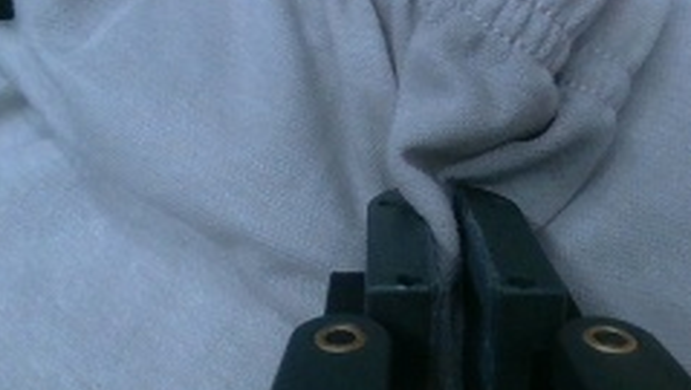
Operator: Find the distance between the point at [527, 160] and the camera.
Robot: 9.5 cm
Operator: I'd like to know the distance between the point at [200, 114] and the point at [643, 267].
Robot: 7.3 cm
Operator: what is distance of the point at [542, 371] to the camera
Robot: 7.4 cm
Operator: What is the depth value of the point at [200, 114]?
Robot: 10.6 cm
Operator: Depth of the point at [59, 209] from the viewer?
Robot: 11.2 cm
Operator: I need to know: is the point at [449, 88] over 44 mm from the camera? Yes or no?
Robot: yes
